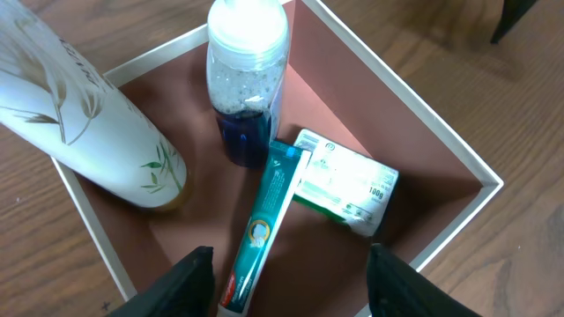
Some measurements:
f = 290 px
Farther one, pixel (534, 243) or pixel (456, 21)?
Pixel (456, 21).
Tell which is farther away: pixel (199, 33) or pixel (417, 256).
Pixel (199, 33).
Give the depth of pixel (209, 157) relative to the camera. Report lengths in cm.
24.5 cm.
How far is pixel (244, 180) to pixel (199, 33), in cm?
11.6 cm.
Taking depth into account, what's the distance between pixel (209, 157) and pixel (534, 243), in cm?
28.5 cm.
